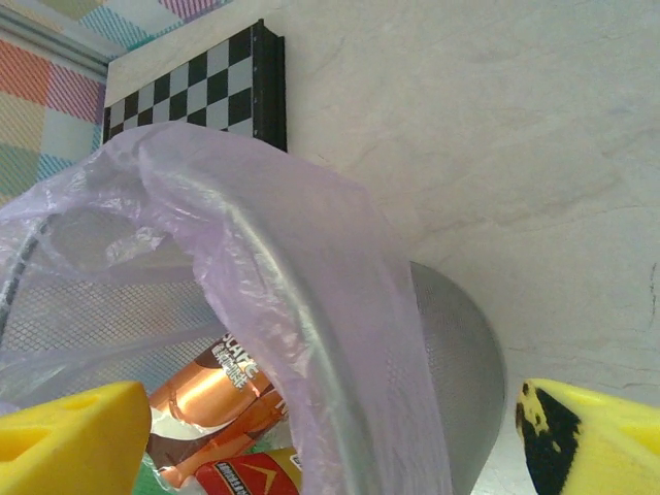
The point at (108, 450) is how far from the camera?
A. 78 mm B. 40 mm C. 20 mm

A

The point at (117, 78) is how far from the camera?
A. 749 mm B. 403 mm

A

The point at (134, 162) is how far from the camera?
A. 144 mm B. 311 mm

A

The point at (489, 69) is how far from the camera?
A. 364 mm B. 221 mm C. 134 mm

A

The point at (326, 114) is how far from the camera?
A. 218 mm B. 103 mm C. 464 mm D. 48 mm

C

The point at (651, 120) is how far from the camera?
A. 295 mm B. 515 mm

A

